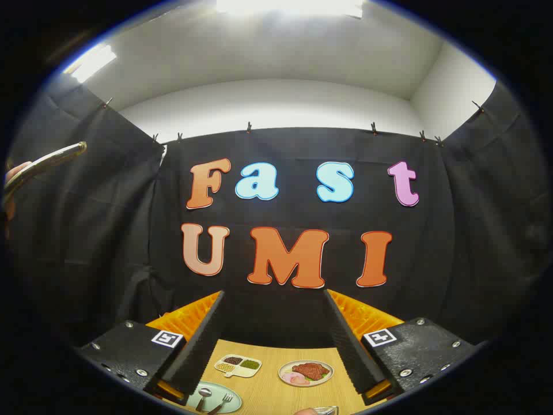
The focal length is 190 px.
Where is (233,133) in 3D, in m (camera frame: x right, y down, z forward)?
(-0.255, -0.504, 1.019)

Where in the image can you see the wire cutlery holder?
(325, 410)

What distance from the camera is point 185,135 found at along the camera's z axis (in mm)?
1185

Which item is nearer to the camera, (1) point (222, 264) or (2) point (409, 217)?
(2) point (409, 217)

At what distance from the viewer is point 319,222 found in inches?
31.27

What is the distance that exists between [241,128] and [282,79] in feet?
5.060

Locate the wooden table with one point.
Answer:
(272, 383)

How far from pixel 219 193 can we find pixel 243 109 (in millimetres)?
1319

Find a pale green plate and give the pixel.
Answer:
[217, 397]

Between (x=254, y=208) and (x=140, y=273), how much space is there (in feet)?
2.728

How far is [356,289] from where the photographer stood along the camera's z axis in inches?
27.48

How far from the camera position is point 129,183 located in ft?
2.883

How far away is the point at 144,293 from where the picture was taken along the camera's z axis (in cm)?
81.3

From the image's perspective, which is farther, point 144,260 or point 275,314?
point 144,260

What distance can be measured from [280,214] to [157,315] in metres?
1.055

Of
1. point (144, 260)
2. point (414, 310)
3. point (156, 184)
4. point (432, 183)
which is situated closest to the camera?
point (414, 310)

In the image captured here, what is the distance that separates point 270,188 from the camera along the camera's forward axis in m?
0.871

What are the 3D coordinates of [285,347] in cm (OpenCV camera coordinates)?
(4.5, 80.8, 69.6)

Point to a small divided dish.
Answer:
[238,365]

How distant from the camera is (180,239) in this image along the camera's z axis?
0.940 meters

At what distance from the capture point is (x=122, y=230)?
0.806 m
